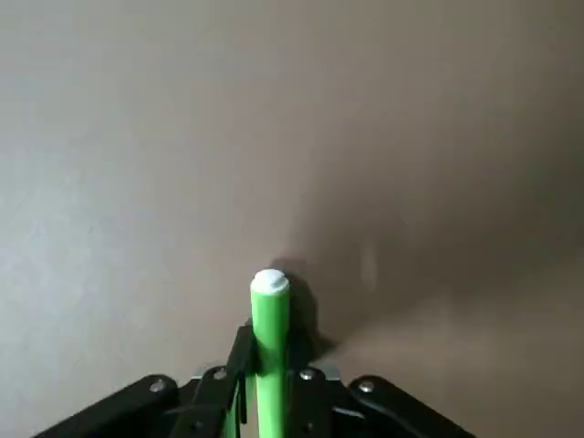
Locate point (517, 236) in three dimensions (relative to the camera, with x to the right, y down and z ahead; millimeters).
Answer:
(86, 6, 135)

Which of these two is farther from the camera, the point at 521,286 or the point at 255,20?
the point at 521,286

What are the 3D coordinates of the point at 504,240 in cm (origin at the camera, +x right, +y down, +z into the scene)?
(8.2, 0.8, 13.6)

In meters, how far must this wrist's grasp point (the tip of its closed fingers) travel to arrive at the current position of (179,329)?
0.043

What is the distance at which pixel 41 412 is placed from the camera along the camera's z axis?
0.576 ft

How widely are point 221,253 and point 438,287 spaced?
0.090 m

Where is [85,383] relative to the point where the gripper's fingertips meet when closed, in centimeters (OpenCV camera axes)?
(-9.2, 2.4, 1.3)

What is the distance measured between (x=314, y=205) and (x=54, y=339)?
13.6 centimetres

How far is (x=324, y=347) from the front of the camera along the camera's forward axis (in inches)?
6.08

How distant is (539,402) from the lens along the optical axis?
0.155 metres

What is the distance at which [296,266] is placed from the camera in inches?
5.68

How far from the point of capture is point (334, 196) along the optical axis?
135 mm

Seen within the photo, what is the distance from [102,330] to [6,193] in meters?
0.070

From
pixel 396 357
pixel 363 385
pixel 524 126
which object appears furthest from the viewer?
pixel 396 357

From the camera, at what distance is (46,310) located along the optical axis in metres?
0.158

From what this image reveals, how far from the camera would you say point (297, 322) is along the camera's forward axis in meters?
0.152

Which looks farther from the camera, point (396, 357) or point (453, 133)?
point (396, 357)

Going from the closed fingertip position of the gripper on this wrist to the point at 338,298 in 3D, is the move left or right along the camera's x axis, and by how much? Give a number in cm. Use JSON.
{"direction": "right", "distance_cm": 2.8}

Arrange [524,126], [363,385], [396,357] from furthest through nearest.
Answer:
[396,357] → [524,126] → [363,385]

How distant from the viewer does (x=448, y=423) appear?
8.7 centimetres

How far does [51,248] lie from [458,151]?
0.169 meters

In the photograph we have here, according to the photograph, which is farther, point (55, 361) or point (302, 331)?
point (55, 361)

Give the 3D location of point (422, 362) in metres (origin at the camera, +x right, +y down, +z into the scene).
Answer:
(0.057, 0.062, 0.153)

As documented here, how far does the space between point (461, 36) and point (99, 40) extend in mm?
126

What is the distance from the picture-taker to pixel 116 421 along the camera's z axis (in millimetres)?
88

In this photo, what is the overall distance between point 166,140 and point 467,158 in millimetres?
112

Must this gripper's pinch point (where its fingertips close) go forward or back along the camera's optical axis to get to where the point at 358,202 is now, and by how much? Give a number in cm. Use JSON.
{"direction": "back", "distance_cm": 2.0}
